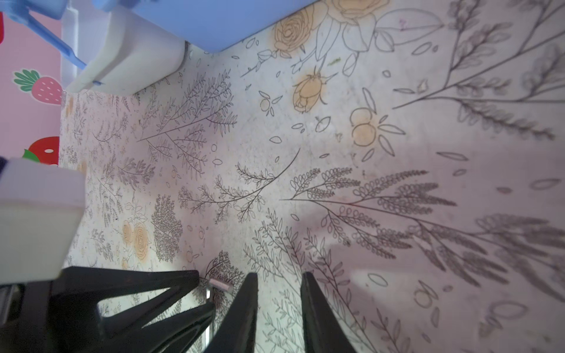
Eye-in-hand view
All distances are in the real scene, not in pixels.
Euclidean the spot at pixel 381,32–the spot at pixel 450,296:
10.6 cm.
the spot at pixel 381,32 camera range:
9.0 cm.
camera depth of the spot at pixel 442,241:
7.6 cm.
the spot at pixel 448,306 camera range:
7.5 cm.
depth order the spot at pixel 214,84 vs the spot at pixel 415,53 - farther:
The spot at pixel 214,84.
